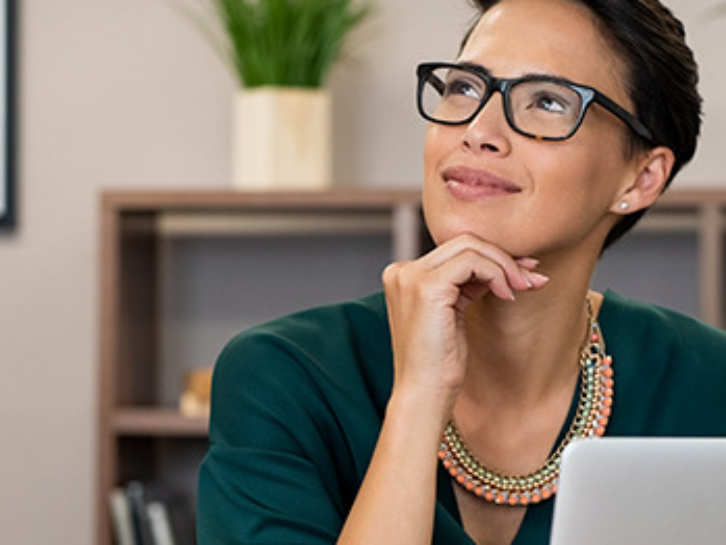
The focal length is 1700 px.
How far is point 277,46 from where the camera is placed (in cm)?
294

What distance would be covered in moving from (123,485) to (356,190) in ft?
2.17

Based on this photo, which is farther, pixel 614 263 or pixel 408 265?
pixel 614 263

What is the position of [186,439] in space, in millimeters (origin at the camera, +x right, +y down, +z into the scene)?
(-334, 316, 3195)

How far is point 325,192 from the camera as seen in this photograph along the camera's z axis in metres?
2.87

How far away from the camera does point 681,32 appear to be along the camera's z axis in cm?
148

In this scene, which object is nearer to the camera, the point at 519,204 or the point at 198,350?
the point at 519,204

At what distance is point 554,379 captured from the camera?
1.49 meters

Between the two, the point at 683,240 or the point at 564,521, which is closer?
the point at 564,521

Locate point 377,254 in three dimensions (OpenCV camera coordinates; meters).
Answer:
(0.03, -0.03, 3.18)

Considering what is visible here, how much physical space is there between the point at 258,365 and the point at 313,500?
5.1 inches

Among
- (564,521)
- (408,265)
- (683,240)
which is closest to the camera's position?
(564,521)

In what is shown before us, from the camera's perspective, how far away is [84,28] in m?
3.24

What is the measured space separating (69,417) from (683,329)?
1.89 metres

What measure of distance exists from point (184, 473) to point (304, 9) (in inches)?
35.3

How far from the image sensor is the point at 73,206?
10.6 ft

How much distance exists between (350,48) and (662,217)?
66 cm

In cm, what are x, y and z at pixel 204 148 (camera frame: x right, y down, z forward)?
(-30, -23, 320)

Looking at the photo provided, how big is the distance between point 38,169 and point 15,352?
0.35 metres

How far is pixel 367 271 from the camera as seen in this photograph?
317 centimetres

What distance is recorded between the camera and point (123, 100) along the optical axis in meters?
3.22

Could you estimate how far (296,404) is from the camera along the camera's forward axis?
1.34 metres

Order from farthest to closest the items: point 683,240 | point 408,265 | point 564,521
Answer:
1. point 683,240
2. point 408,265
3. point 564,521
